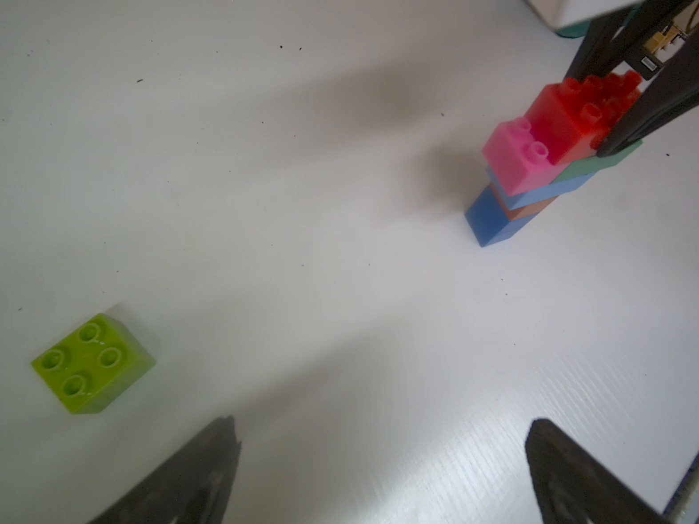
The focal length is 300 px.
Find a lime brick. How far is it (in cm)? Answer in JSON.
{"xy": [97, 359], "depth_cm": 14.2}
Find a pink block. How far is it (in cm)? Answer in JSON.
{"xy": [515, 154], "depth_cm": 16.2}
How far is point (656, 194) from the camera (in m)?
0.309
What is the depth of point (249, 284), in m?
0.188
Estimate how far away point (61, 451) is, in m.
0.142
